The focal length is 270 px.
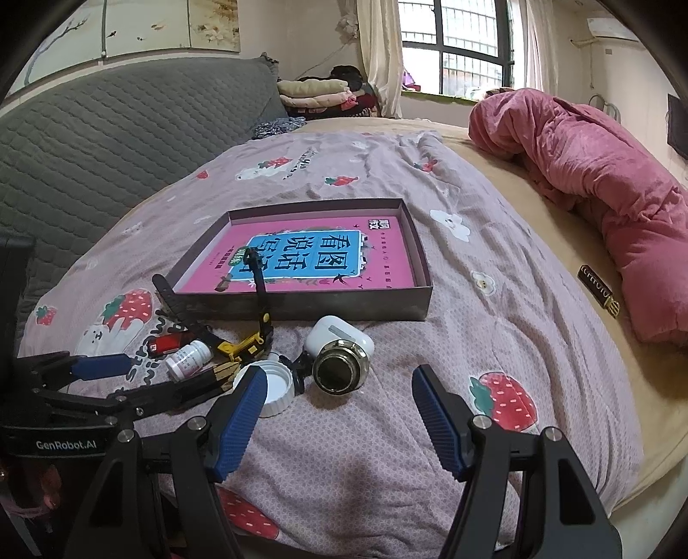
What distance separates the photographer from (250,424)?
0.091 metres

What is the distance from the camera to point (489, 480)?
49 millimetres

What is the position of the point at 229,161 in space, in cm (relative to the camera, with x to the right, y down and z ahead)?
(-37.6, -47.0, 74.3)

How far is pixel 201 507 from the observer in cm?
4.2

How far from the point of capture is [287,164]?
0.653m

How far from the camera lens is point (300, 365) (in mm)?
219

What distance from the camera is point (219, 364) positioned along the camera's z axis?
0.212 metres

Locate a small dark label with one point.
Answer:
(600, 295)

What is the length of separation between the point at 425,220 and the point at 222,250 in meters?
0.314

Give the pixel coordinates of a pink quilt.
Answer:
(602, 181)

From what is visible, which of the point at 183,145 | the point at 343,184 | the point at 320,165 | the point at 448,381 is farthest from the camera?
the point at 183,145

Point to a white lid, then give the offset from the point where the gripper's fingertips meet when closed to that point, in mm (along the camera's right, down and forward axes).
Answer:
(275, 387), offset (-56, 36, 78)

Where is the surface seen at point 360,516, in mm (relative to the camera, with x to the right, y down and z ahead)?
(13, 147, 135)

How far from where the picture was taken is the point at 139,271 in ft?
1.135

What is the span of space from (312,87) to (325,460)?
208.5 centimetres

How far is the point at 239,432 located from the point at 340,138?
95.6 centimetres

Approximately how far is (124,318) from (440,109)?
10.177 ft

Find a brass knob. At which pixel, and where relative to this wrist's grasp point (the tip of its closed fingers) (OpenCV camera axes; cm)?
[340, 368], offset (-0.2, 1.1, 5.4)

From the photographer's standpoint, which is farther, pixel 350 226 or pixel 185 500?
pixel 350 226

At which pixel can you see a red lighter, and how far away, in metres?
(170,342), 0.241 metres

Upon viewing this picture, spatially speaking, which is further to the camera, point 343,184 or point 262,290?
point 343,184

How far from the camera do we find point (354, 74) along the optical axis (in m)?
1.871

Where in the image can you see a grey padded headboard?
(108, 138)
